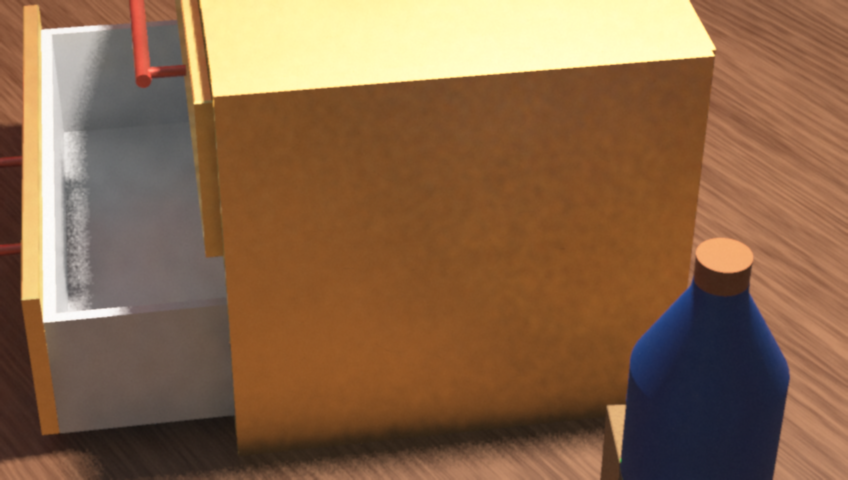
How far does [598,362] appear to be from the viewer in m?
1.316

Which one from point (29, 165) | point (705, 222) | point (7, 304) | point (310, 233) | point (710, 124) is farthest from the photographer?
point (710, 124)

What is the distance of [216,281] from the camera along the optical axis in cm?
144.0

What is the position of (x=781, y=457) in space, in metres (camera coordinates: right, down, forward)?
(0.251, 0.153, 1.316)

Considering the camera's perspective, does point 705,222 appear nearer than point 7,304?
No

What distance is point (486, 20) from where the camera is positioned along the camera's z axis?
1.209 m

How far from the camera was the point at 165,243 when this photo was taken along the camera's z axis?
4.848 ft

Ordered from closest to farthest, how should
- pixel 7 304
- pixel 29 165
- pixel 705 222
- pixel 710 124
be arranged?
pixel 29 165, pixel 7 304, pixel 705 222, pixel 710 124

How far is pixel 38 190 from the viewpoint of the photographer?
1.328m

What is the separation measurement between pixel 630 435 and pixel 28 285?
1.410 feet

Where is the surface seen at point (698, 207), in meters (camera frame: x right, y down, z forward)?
(0.228, -0.027, 1.554)

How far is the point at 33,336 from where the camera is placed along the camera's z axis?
1.250 m

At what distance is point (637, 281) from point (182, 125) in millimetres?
503

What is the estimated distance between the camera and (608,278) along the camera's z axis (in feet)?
4.170

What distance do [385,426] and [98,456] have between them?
20.2 centimetres

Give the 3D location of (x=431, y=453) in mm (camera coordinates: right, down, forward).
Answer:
(5, 150, 1317)

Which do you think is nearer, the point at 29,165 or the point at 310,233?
the point at 310,233

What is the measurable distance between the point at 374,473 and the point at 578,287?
0.192 meters

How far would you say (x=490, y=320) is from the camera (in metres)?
1.276

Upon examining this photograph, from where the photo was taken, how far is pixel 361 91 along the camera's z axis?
3.768 ft

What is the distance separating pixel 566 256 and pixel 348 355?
163 millimetres

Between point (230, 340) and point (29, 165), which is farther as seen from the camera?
point (29, 165)

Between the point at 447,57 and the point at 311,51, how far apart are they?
0.085 m
